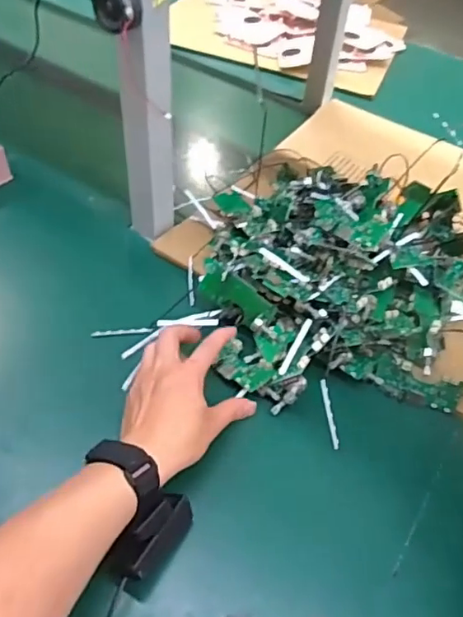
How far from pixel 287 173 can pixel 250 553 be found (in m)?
0.506

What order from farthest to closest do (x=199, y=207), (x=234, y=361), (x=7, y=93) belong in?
1. (x=7, y=93)
2. (x=199, y=207)
3. (x=234, y=361)

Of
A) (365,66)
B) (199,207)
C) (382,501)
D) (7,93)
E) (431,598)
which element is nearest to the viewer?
(431,598)

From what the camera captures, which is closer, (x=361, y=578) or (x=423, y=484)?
(x=361, y=578)

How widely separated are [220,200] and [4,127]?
338mm

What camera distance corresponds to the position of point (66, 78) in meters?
0.861

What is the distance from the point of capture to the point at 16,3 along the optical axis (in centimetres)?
116.7

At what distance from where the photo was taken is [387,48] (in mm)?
1079

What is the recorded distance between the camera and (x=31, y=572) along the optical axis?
347 millimetres

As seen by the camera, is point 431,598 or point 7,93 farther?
point 7,93

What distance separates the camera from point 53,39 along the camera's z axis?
35.30 inches

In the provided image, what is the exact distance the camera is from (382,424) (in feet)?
1.747

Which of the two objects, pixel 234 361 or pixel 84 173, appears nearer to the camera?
pixel 234 361

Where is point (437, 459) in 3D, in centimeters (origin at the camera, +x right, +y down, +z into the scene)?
(19.5, 14.3, 50.7)

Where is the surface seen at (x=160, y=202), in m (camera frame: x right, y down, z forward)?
(-0.085, -0.127, 0.659)

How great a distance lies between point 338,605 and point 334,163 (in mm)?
592

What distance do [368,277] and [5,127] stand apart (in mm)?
560

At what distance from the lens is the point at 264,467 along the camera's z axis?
1.656 ft

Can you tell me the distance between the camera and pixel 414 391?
1.799 feet

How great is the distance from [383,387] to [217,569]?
9.40 inches

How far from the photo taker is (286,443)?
0.520 m

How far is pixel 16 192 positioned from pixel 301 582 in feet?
2.038

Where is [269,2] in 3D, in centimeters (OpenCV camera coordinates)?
(8.4, -66.7, 117.1)
